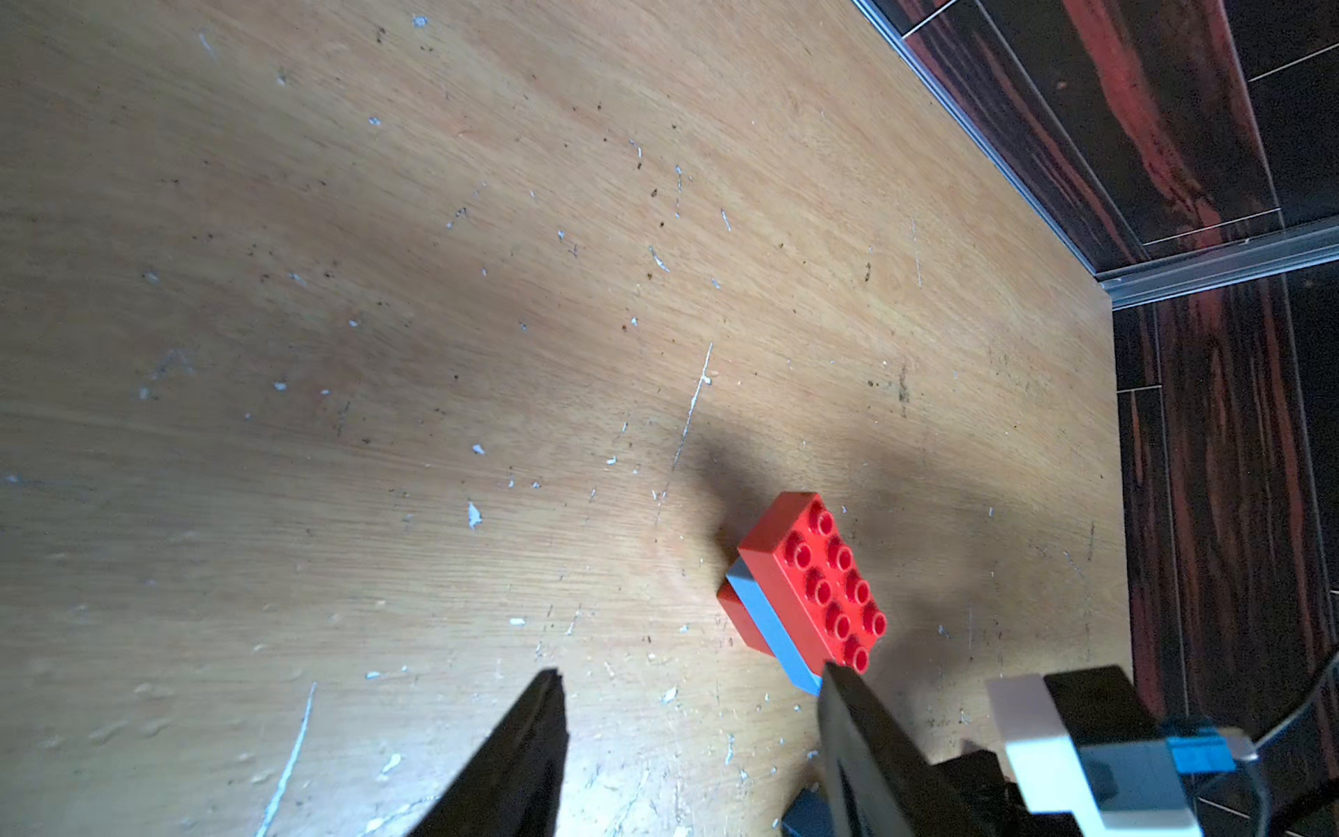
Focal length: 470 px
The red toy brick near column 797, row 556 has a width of 1.3 inches.
